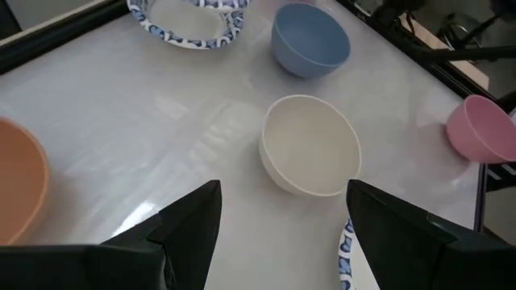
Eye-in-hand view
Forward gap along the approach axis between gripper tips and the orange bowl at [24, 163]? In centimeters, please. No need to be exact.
Around 16 centimeters to go.
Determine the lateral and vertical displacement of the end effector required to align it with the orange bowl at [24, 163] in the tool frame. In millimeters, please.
Go 265 millimeters left and 56 millimeters down.
